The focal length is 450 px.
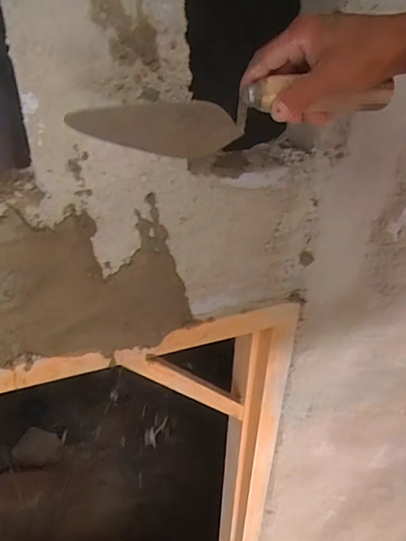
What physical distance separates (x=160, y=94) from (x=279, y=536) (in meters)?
1.064

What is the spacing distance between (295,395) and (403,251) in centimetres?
30.1

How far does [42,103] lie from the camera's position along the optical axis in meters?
0.415

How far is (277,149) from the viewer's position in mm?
563

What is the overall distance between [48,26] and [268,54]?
192mm

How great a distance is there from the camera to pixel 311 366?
0.750 m

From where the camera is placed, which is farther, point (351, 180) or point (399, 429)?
point (399, 429)

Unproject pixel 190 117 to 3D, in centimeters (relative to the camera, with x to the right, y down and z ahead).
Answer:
(-1.0, -11.9, 34.7)

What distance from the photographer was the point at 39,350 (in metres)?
0.550

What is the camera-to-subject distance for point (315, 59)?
36.0 centimetres

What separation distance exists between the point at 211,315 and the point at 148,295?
105 millimetres

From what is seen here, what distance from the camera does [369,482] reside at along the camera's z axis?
1.089m

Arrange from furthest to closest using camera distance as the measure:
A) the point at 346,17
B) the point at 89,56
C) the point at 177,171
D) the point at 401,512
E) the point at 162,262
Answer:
1. the point at 401,512
2. the point at 162,262
3. the point at 177,171
4. the point at 89,56
5. the point at 346,17

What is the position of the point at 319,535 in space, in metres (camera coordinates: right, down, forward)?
(0.300, 0.683, 1.168)

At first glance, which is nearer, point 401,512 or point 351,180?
point 351,180

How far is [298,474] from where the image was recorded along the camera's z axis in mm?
946

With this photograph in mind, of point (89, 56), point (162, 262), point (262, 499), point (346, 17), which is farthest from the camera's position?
point (262, 499)

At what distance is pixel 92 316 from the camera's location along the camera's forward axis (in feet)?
1.810

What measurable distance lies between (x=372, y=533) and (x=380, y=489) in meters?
0.228

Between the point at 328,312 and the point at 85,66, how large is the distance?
1.597 ft

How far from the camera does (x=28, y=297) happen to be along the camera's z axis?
503mm

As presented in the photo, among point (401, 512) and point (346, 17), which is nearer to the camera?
point (346, 17)

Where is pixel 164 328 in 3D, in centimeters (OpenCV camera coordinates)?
(-5.1, 7.8, 60.0)
